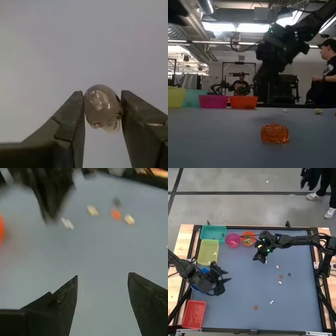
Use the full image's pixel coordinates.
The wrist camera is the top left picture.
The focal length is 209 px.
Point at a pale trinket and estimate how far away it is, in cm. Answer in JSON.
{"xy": [101, 108], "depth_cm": 9.0}
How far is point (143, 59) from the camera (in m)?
0.187
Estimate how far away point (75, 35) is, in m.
0.234
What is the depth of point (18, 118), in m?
0.242
